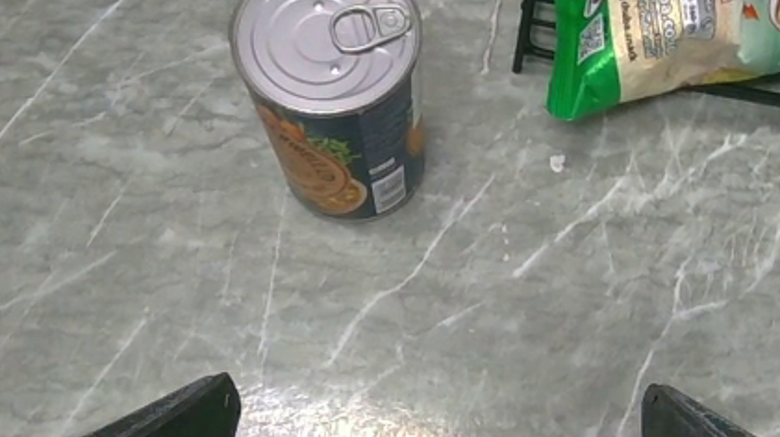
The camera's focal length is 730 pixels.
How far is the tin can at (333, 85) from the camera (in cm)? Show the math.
Actual size ≈ 6.6 cm
Edge pixels: (248, 87), (418, 84)
Size in pixels = √((418 - 248)² + (87 - 84)²) = 170 px
Distance from the camera = focal length · actual size / size in pixels = 730 · 6.6 / 170 = 28.3 cm
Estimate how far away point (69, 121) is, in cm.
38.5
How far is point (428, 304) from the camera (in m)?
0.365
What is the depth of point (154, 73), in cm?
39.5
